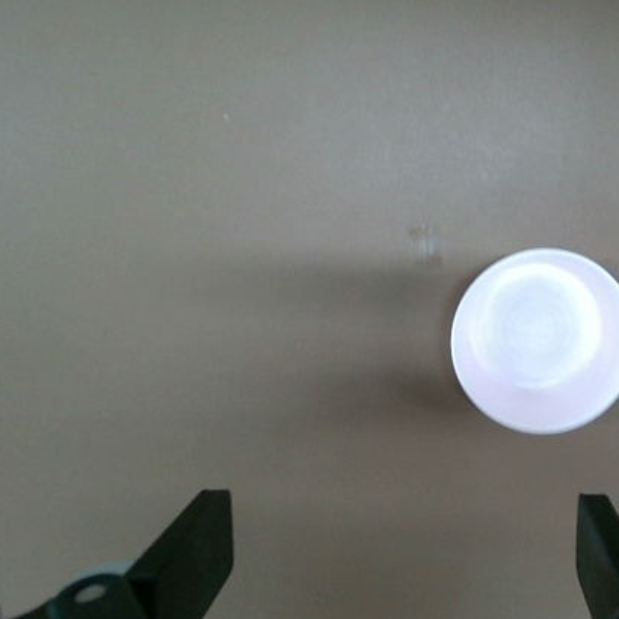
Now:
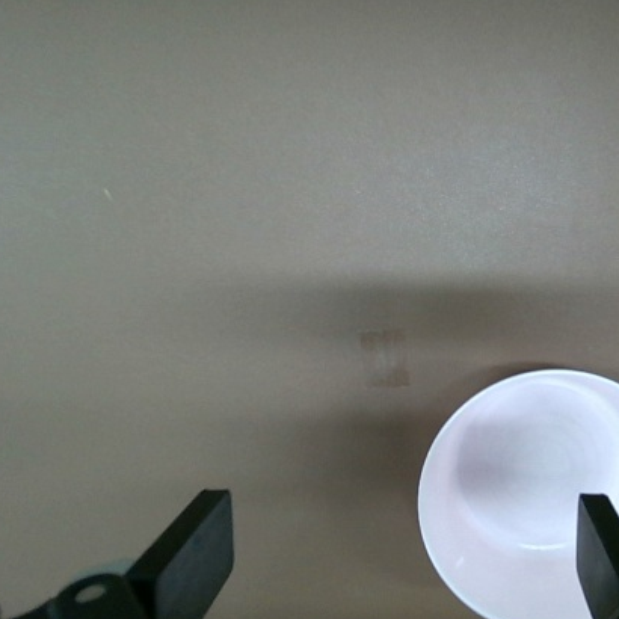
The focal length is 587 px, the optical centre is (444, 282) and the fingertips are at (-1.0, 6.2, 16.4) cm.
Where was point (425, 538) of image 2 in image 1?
[456, 362]
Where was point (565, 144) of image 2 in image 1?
[562, 96]
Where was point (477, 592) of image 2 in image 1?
[489, 404]
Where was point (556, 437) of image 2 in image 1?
[546, 308]
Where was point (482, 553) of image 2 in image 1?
[491, 384]
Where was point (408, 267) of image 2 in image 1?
[444, 181]
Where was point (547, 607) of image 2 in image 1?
[537, 418]
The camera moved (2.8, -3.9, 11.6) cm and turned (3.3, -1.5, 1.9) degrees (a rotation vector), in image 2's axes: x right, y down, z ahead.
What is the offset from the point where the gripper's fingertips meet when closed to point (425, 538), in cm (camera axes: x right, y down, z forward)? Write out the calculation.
In image 1: (456, 362)
Lens distortion: small
Without the rotation = (456, 362) rotated by (-3.3, 1.5, -1.9) degrees = (475, 396)
Disparity in y = 396 - 538 = -142 px
Pixels from centre = 396 - 282 = 114 px
Depth = (focal length × move down - pixels from centre × move ahead) / disparity = (587 × (-3.9) - 114 × 11.6) / (-142) = (-2289.3 - 1322.4) / (-142) = -3611.7 / (-142) = 25.4 cm
Right of the camera = (x - centre x) × depth / focal length = (425 - 444) × 25.4 / 587 = -0.8 cm
Down from the camera = (y - centre y) × depth / focal length = (538 - 282) × 25.4 / 587 = 11.1 cm
Offset = (right, down, depth) - fingertips = (-0.8, 11.1, 25.4) - (-1.0, 6.2, 16.4) = (0.2, 4.9, 9.0) cm
Between the fingers? no
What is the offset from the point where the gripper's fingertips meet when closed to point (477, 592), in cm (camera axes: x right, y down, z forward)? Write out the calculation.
In image 1: (489, 404)
Lens distortion: small
Without the rotation = (489, 404) rotated by (-3.3, 1.5, -1.9) degrees = (510, 438)
Disparity in y = 438 - 592 = -154 px
Pixels from centre = 438 - 282 = 156 px
Depth = (focal length × move down - pixels from centre × move ahead) / disparity = (587 × (-3.9) - 156 × 11.6) / (-154) = (-2289.3 - 1809.6) / (-154) = -4098.9 / (-154) = 26.6 cm
Right of the camera ≈ 1.5 cm
Down from the camera ≈ 14.2 cm
Offset = (right, down, depth) - fingertips = (1.5, 14.2, 26.6) - (-1.0, 6.2, 16.4) = (2.5, 8.0, 10.2) cm
Between the fingers? no
